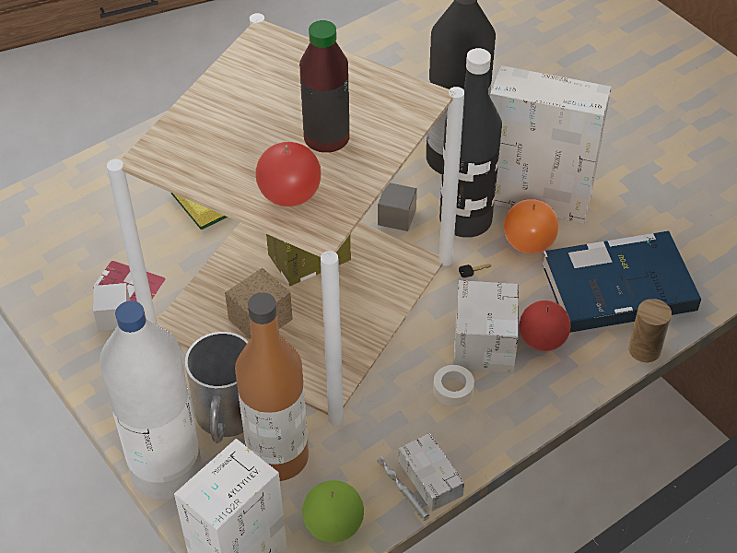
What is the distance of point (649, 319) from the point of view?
1.643 m

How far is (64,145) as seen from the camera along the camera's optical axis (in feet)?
10.402

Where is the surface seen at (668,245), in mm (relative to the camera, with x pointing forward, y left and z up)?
(1794, -415, 43)

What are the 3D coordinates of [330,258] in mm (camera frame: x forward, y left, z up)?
(1402, 41, 19)

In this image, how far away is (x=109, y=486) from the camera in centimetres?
255.8

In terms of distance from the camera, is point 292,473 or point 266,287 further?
point 266,287

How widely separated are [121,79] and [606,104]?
1.893 meters

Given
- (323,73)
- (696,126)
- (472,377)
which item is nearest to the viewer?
(323,73)

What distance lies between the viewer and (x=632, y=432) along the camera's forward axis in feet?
8.638

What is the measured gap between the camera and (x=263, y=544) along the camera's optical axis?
1.470 metres

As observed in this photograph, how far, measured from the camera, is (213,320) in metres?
1.738

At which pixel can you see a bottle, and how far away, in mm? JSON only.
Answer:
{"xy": [324, 90], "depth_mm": 1432}

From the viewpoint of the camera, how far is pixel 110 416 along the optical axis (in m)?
1.647

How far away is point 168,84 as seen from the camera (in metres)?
3.310

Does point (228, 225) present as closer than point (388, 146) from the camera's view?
No

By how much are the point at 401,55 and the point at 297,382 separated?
0.801 meters

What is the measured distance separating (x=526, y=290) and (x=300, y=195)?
475 millimetres

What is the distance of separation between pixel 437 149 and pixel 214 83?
0.423 m
